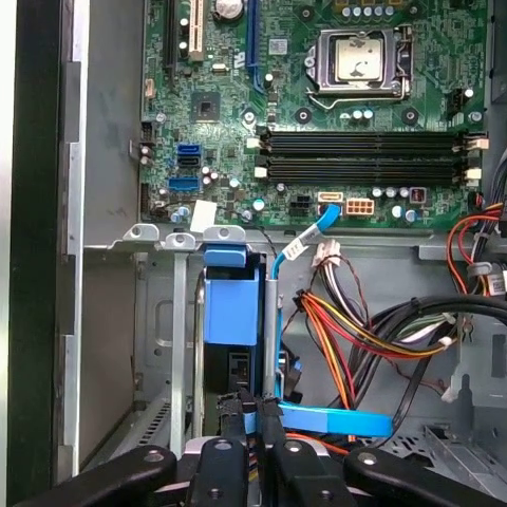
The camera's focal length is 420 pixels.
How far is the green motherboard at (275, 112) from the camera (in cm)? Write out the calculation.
Real size: about 24.1 cm
Opposite edges: (143, 111), (483, 115)
Size in the image = sqrt((483 - 143)^2 + (115 - 111)^2) = 340 px
Distance = focal length * real size / size in the image = 420 * 24.1 / 340 = 29.8 cm
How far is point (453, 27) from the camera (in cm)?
29.0
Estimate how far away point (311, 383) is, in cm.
31.4
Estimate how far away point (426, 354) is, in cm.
24.1
